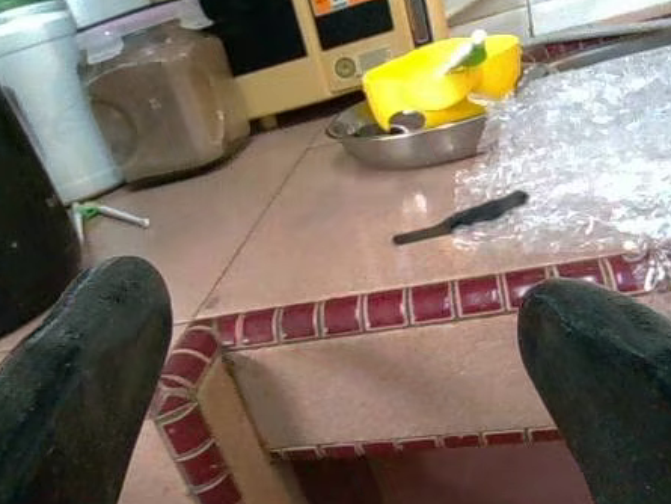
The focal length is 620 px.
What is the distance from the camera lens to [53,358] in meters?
0.069

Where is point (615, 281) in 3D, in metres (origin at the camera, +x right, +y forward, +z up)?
(0.106, 0.233, -0.011)

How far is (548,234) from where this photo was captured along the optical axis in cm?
25.8

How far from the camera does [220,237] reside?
0.400 meters

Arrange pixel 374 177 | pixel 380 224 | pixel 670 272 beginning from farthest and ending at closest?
1. pixel 374 177
2. pixel 380 224
3. pixel 670 272

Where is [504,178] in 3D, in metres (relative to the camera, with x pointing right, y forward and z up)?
(0.083, 0.306, 0.036)

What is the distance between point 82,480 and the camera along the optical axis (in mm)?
68

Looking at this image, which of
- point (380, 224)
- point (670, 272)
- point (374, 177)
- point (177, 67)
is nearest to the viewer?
point (670, 272)

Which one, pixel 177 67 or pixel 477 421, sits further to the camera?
pixel 177 67

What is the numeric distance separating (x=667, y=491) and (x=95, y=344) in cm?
6.9

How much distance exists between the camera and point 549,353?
9.7 centimetres

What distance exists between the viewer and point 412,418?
0.928 feet

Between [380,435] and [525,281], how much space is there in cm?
10.3

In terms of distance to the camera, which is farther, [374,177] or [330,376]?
[374,177]

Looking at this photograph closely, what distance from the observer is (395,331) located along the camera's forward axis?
262mm

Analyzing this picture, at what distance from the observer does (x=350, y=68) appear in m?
0.601

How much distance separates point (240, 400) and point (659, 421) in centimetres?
24.0

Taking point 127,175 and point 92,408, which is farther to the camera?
point 127,175

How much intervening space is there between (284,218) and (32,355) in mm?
331

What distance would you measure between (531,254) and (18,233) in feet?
0.934

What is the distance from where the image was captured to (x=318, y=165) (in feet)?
1.591

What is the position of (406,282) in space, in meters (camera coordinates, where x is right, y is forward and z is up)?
(0.032, 0.275, -0.014)

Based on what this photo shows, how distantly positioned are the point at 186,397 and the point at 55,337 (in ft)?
0.623
